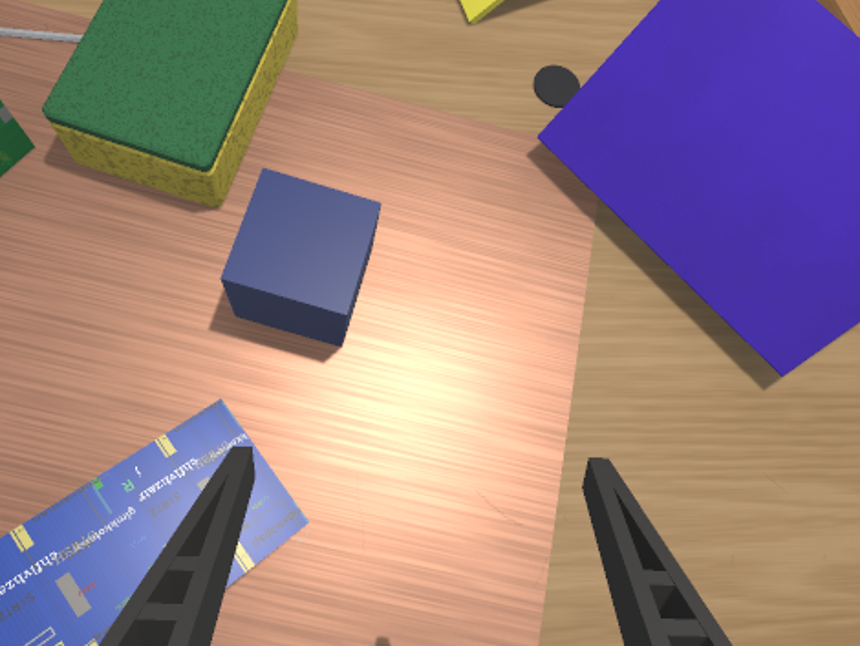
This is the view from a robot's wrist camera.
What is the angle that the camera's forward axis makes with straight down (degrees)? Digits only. 19
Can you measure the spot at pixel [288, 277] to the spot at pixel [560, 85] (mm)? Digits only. 173
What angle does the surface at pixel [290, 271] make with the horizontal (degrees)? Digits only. 0
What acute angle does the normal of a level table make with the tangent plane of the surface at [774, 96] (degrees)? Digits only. 46
